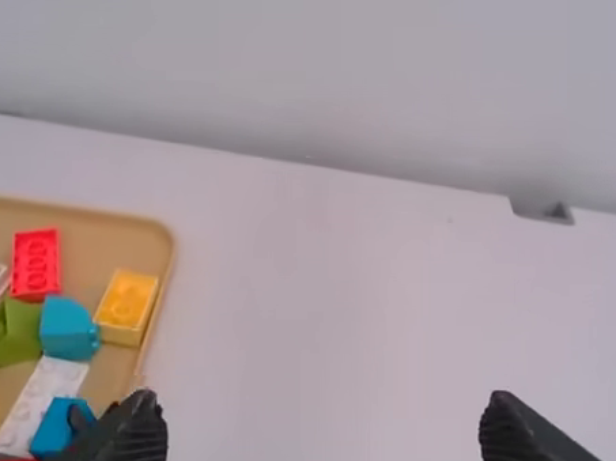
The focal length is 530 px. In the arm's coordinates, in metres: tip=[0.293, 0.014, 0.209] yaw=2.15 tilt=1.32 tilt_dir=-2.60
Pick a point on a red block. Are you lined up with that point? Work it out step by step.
Red block: pixel (34, 265)
Spot straight below the gripper: below the image
Error right in the image ≈ -0.183 m
Error up in the image ≈ 0.232 m
Image right, in the arm's axes = (cos(yaw), sin(yaw)) = (cos(2.15), sin(2.15)) = (-0.547, 0.837)
Image up, in the arm's axes = (-sin(yaw), cos(yaw)) = (-0.837, -0.547)
Move = error right × image right + error up × image up = -0.183 × (-0.547, 0.837) + 0.232 × (-0.837, -0.547) = (-0.094, -0.280) m
Goal = tip + move = (0.293, 0.014) + (-0.094, -0.280) = (0.199, -0.266) m
Distance to move = √((-0.094)² + (-0.280)²) = 0.295 m
Lined up (within 0.02 m)? 0.295 ≥ 0.02, so no
